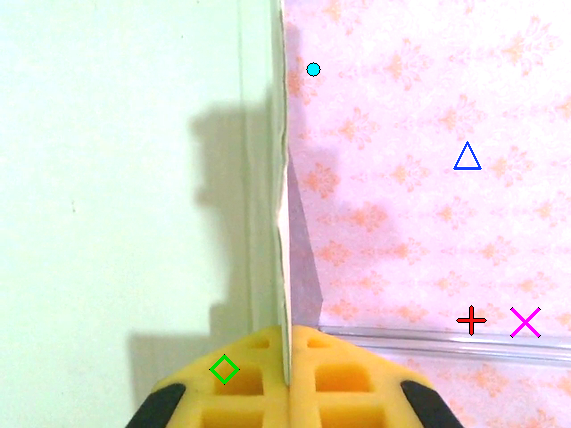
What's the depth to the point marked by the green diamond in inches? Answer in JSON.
{"value_in": 2.8}

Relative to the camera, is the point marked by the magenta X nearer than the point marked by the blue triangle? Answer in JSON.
{"value": false}

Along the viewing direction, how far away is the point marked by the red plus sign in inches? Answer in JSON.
{"value_in": 24.0}

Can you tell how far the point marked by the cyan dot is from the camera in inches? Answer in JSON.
{"value_in": 16.7}

